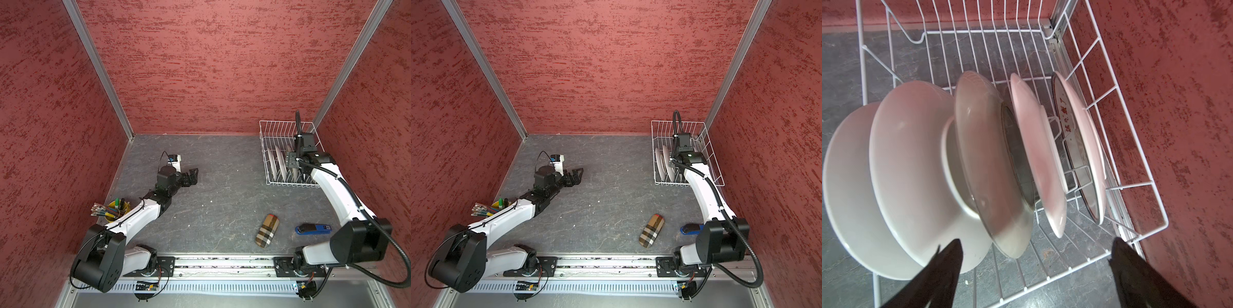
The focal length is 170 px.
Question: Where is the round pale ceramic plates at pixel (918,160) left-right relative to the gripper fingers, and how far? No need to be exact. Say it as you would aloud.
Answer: Left four inches

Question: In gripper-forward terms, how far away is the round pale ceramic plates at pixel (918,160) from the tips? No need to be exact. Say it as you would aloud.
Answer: Two inches

